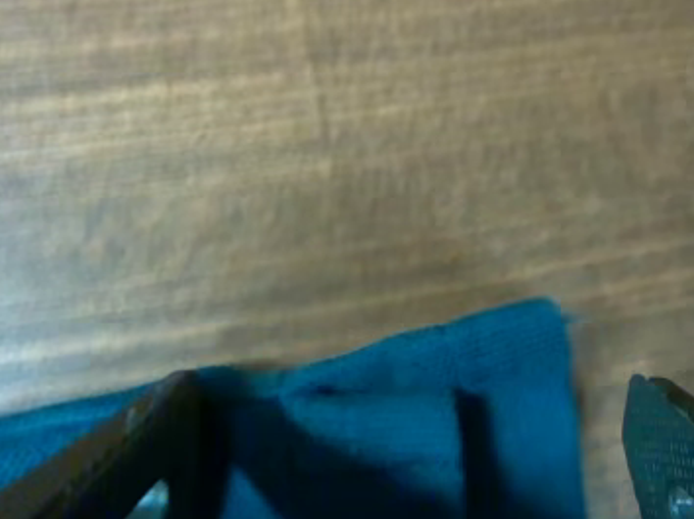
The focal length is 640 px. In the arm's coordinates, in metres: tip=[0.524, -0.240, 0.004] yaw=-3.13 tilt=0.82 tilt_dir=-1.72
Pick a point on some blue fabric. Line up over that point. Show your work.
Blue fabric: at (416, 431)
Where the gripper would land: (417, 406)
Error right in the image ≈ 0.000 m
Error up in the image ≈ -0.004 m
Image right, in the arm's axes = (cos(yaw), sin(yaw)) = (cos(-3.13), sin(-3.13)) = (-1.000, -0.012)
Image up, in the arm's axes = (-sin(yaw), cos(yaw)) = (0.012, -1.000)
Move = error right * image right + error up * image up = 0.000 * (-1.000, -0.012) + (-0.004) * (0.012, -1.000) = (0.000, 0.004) m
Target = tip + move = (0.524, -0.240) + (0.000, 0.004) = (0.524, -0.236) m
Distance to move = sqrt(0.000^2 + 0.004^2) = 0.004 m
Lined up already (within 0.02 m)? 0.004 < 0.02, so yes
